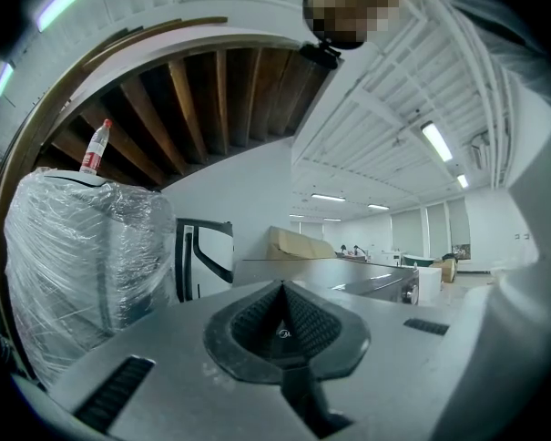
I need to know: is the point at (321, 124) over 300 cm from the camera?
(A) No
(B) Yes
(A) No
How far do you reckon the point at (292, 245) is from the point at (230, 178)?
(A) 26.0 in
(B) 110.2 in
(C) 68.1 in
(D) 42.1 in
(D) 42.1 in
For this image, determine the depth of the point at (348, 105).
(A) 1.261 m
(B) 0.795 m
(A) 1.261 m
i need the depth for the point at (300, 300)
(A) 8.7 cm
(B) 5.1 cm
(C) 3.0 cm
(A) 8.7 cm
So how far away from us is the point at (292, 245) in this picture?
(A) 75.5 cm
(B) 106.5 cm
(B) 106.5 cm
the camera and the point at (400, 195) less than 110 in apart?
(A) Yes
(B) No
(B) No
